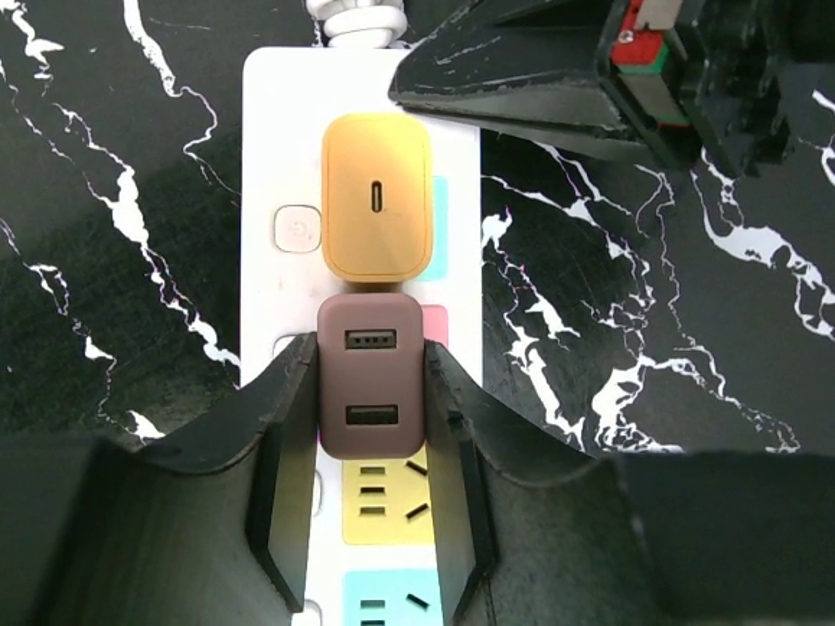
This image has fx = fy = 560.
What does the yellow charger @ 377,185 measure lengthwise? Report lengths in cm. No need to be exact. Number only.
4
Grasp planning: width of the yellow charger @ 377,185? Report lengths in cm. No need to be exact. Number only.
3
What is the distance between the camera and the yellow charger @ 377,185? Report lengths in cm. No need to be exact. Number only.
14
